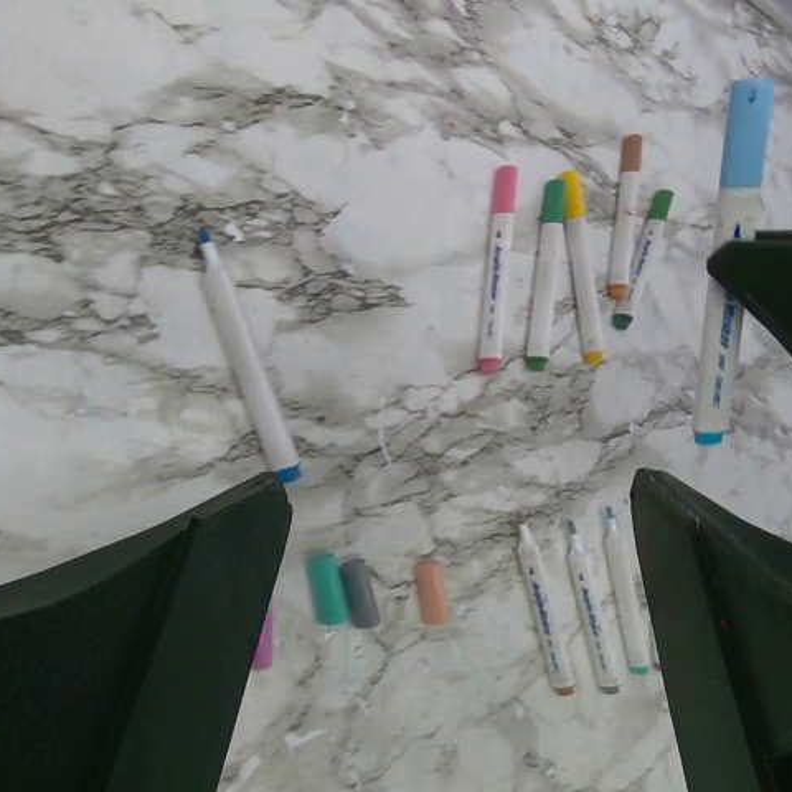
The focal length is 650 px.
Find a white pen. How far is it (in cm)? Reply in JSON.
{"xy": [558, 669], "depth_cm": 37.2}
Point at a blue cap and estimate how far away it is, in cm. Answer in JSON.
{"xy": [749, 116], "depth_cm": 18.9}
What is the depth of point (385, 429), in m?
0.321
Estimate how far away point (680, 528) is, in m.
0.113
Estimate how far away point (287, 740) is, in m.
0.278
